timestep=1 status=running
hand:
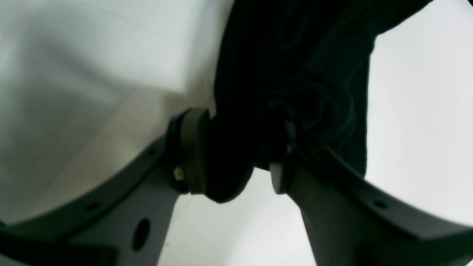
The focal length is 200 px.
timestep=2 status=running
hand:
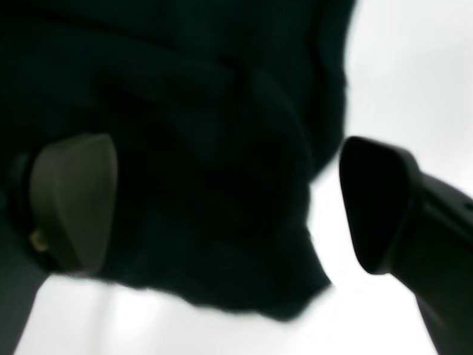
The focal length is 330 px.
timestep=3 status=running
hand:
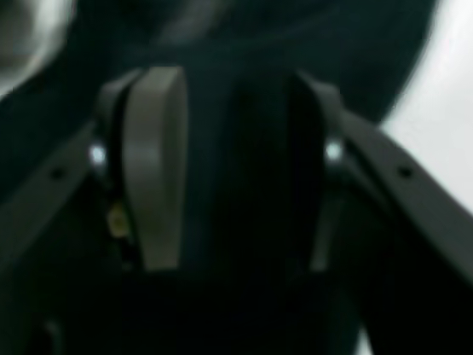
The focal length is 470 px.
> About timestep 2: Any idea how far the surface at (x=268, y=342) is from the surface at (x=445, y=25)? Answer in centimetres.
They're about 22.3 cm apart.
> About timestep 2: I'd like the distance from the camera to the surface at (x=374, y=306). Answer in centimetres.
21.3 cm from the camera.
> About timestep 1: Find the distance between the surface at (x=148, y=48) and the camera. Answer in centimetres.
Maybe 13.8 cm.
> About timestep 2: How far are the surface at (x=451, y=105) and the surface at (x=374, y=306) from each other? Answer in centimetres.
About 13.4 cm, straight-line.
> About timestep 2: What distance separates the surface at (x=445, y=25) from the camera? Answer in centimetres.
That's 20.1 cm.
